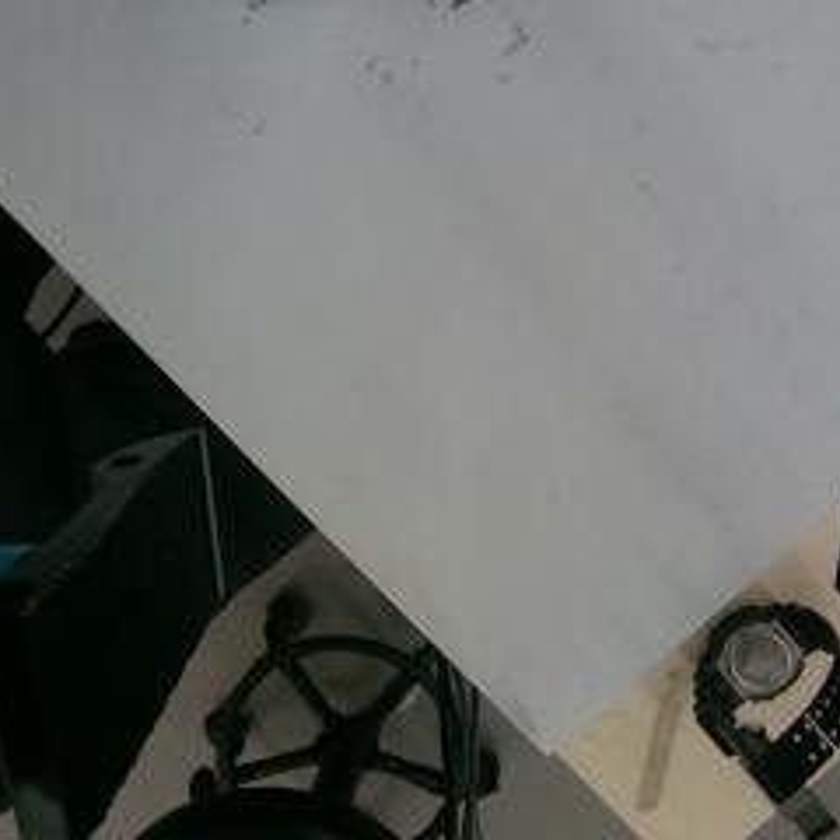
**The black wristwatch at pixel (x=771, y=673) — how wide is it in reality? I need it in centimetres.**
8.4 centimetres

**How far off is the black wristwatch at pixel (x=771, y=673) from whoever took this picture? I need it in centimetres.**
39.8 centimetres

